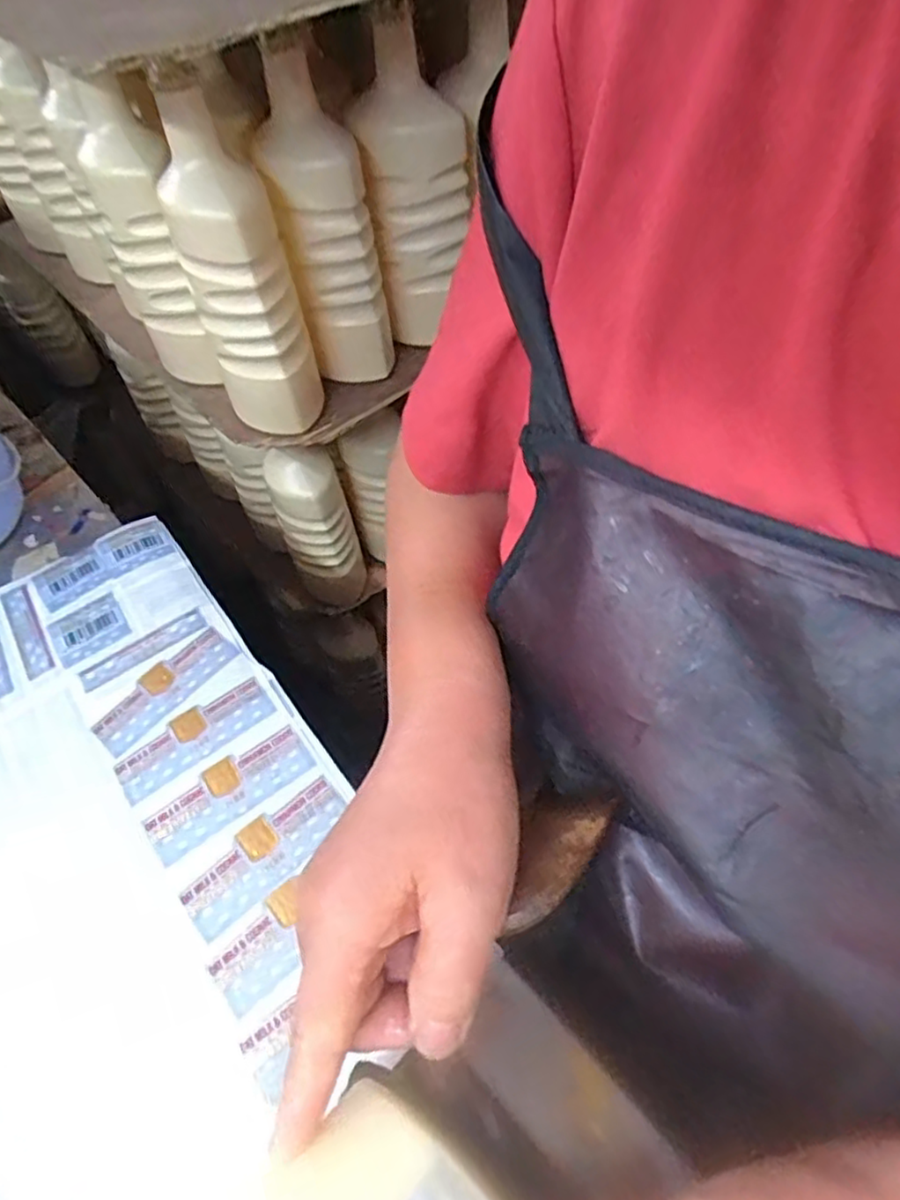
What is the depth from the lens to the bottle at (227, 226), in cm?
48.1
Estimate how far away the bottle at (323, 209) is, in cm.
50.1
